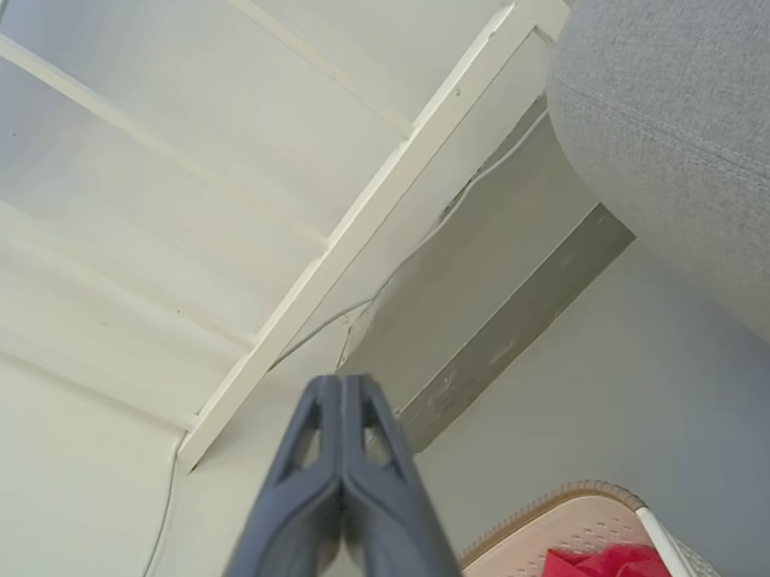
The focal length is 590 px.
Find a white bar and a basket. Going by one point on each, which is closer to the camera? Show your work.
White bar: at (508, 28), depth ≈ 70.6 cm
Basket: at (589, 518), depth ≈ 45.7 cm
Depths: 45.7 < 70.6
Closer to the camera: basket
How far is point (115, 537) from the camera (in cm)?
97.8
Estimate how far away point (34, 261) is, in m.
0.966
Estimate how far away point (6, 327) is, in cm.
93.5
